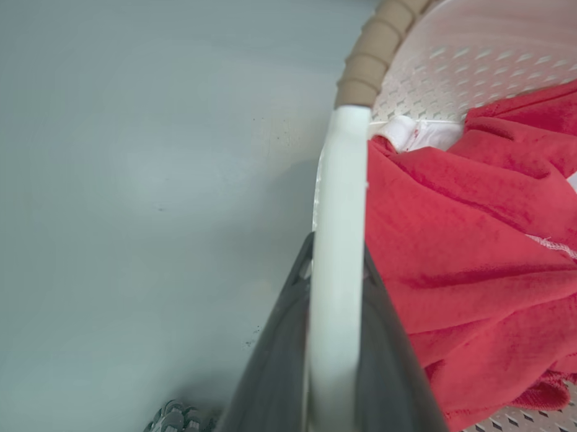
between the spot at (546, 333) and the spot at (185, 164) which is further from camera -> The spot at (185, 164)
How far does the spot at (424, 80) lie from the point of view of this shot in cm? Round it. -> 16 centimeters
What's the camera depth reading for the spot at (42, 313) in cm? Round it. -> 21 centimeters
Tell me which of the spot at (24, 423) and the spot at (519, 341) sits nearer to the lens. -> The spot at (519, 341)
What's the camera's distance to the spot at (505, 50) in cm? Round it. -> 13 centimeters
How much is the distance from the spot at (42, 313) to the spot at (24, 423) in cm? Round it. -> 8 centimeters
